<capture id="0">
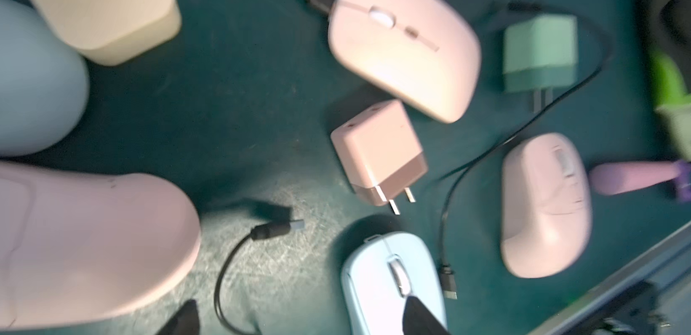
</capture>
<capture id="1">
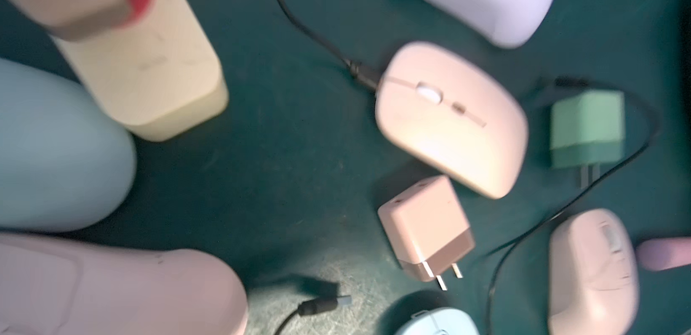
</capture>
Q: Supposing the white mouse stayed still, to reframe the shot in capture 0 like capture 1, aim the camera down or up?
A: up
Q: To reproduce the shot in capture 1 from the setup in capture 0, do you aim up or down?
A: up
